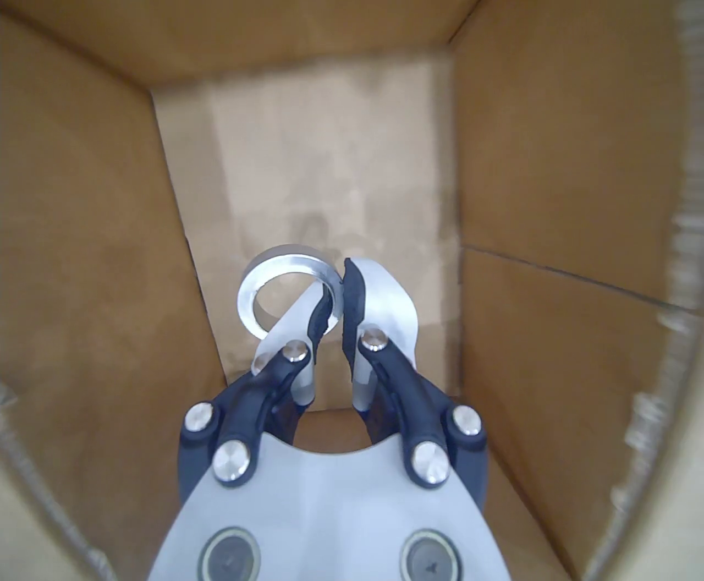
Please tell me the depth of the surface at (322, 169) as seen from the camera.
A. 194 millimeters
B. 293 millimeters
A
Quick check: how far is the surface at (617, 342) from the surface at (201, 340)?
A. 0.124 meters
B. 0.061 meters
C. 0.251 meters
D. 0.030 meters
C
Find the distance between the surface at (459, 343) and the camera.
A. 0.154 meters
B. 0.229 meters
B
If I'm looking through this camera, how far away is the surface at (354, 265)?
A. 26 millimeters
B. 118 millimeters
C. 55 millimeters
B
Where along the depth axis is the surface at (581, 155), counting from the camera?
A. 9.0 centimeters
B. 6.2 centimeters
A
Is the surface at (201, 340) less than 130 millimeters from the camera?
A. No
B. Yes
A
